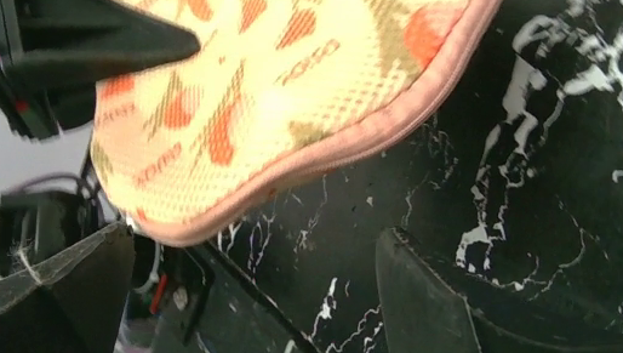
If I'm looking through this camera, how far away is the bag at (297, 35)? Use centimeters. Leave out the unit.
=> 17.9
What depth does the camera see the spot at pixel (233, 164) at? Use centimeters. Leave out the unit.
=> 16.2
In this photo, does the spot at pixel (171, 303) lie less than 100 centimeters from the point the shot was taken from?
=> Yes.
